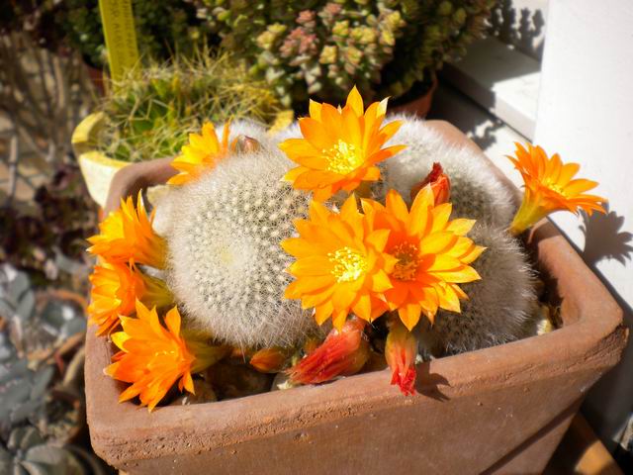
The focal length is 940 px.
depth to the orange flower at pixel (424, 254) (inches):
11
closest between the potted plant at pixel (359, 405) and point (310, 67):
potted plant at pixel (359, 405)
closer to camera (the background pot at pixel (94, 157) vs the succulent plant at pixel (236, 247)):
succulent plant
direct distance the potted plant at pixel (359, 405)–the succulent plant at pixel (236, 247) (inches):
2
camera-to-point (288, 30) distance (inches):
17
